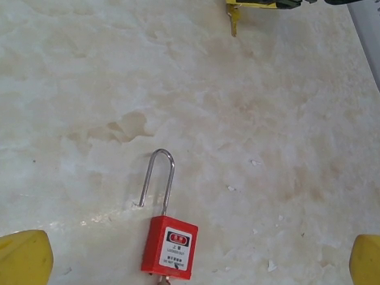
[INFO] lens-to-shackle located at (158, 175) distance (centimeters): 30.0
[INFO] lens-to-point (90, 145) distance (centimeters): 27.1
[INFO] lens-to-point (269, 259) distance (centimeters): 35.4
